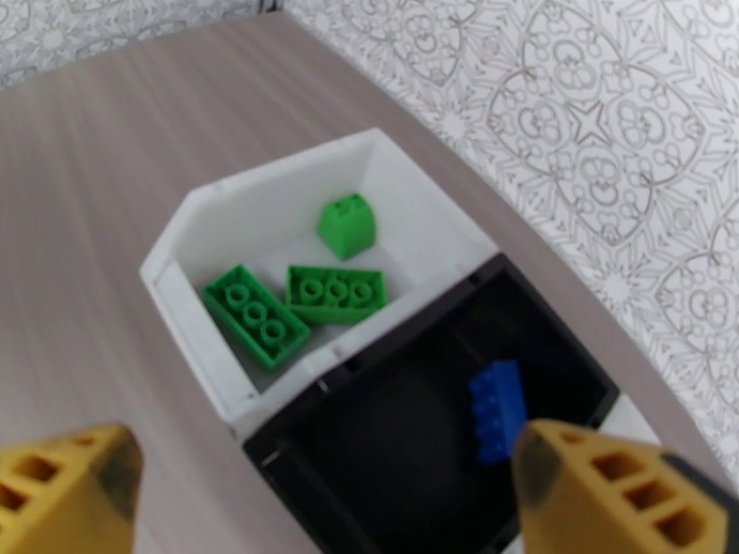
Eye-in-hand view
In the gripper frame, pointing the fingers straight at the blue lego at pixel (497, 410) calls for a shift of 10 centimetres right and 12 centimetres down.
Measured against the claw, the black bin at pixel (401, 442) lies right.
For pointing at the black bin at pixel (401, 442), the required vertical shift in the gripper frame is down.
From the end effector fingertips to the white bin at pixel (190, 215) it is 18 centimetres.
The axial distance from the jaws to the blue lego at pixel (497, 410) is 11 centimetres.
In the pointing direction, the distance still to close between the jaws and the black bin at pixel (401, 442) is 11 centimetres.
